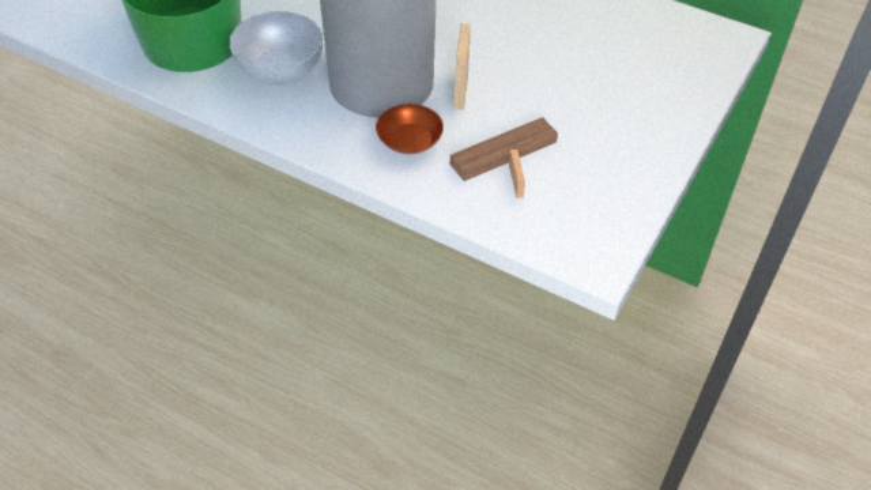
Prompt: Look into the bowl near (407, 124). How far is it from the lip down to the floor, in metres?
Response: Roughly 0.019 metres.

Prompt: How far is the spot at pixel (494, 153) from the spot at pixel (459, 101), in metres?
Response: Roughly 0.099 metres.

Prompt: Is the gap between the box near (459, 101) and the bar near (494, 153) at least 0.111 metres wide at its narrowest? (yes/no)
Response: No.

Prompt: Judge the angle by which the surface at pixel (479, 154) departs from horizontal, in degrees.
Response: Roughly 0°.

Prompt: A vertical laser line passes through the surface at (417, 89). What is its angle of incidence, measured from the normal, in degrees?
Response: Roughly 89°.

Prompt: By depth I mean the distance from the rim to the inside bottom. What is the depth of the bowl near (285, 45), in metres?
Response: Roughly 0.043 metres.

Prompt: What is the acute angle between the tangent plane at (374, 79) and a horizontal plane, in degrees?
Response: Roughly 89°.

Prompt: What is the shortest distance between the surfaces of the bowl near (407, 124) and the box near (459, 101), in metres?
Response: Roughly 0.039 metres.

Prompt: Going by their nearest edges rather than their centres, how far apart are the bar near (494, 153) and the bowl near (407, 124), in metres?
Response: Roughly 0.021 metres.

